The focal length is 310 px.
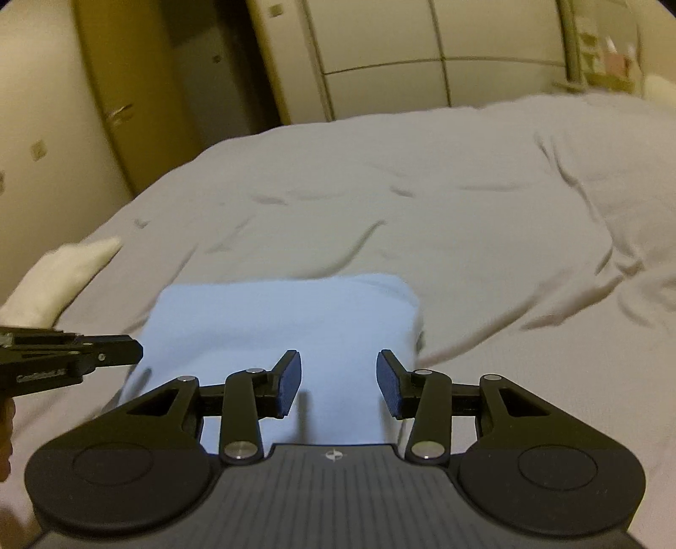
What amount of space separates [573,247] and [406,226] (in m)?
0.220

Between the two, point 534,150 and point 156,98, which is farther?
point 156,98

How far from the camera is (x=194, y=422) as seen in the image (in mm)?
73

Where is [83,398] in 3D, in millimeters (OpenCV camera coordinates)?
(-294, 126, 254)

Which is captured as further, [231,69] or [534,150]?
[231,69]

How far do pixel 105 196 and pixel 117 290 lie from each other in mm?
1410

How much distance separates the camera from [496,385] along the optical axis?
8.3 cm

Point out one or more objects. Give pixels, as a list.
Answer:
- folded white towel (58,270)

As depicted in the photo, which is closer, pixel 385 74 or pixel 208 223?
pixel 208 223

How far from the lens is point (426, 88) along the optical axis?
147.4 centimetres

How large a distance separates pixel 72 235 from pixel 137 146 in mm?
619

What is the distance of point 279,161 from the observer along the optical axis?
68.7cm

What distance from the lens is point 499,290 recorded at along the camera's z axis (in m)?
0.281

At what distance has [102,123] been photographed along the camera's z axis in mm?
1175

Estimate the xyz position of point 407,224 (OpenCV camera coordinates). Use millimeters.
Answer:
(87, -83, 398)

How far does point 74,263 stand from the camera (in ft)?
1.533

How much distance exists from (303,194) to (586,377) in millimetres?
483

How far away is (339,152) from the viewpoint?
2.184 feet
